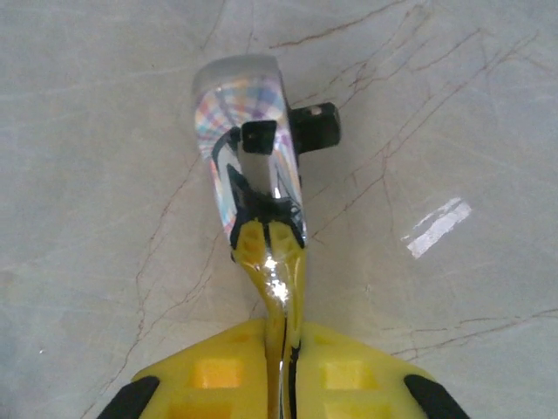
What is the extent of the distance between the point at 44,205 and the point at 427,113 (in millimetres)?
90

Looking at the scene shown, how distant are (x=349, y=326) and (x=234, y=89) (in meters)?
0.07

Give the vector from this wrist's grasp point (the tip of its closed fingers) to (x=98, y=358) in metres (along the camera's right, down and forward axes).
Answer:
(-0.053, 0.008, 0.005)

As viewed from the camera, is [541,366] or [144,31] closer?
[144,31]

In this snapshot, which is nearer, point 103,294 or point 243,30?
point 243,30

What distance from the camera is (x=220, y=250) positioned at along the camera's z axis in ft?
0.27

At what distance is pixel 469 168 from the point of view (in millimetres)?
74

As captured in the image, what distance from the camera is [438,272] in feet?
0.27

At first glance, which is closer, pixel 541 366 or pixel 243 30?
pixel 243 30

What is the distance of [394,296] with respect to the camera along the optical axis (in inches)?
3.37

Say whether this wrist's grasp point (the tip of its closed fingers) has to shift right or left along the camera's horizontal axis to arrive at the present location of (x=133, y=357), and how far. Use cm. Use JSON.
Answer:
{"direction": "left", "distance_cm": 4.2}

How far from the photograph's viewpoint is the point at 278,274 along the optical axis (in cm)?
7.0

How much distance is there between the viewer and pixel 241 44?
0.222 ft

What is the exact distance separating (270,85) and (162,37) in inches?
0.96

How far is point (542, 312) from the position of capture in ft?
0.28

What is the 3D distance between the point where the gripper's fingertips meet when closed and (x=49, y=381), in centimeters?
7.2

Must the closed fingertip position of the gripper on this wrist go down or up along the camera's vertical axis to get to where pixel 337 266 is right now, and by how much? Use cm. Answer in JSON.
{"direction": "up", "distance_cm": 2.1}

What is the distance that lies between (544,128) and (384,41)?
3.8cm

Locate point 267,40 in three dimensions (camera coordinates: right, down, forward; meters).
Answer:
(-0.002, -0.033, 0.067)

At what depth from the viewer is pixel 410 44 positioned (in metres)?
0.07

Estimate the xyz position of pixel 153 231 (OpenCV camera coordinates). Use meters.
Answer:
(-0.030, 0.005, 0.083)

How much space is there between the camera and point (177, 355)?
0.07 m

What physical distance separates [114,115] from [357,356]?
72 mm

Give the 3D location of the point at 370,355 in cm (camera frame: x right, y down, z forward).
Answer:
(2.0, 3.0, 7.0)

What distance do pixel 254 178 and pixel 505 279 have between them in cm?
6.6
